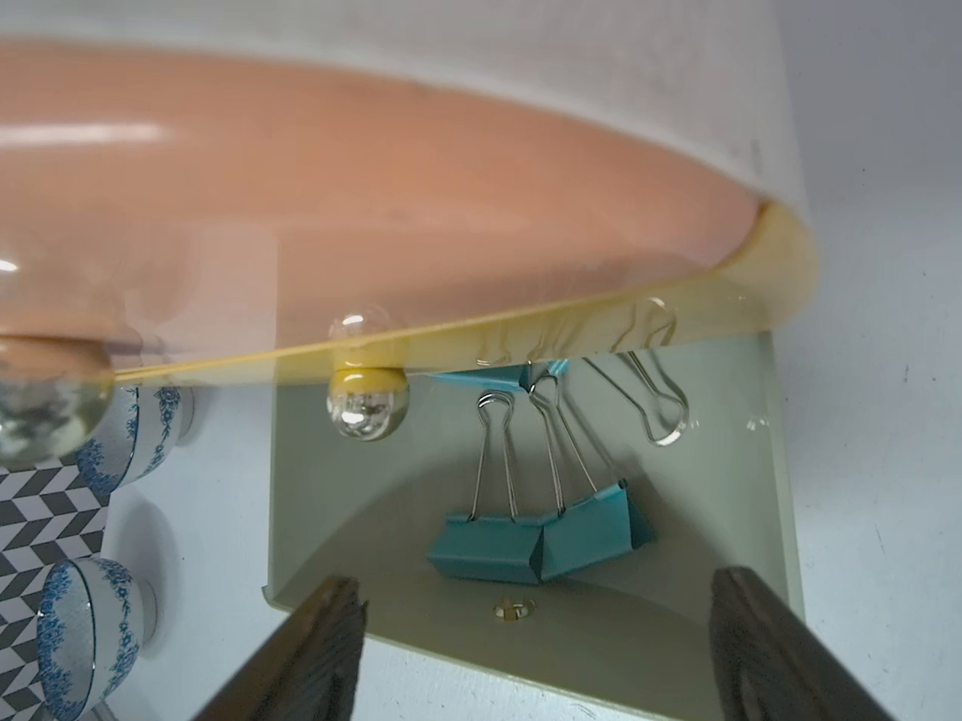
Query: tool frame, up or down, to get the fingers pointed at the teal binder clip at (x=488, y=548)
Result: down
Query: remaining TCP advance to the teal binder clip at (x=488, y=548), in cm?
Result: about 9.2 centimetres
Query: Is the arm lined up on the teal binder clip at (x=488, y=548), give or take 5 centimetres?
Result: nope
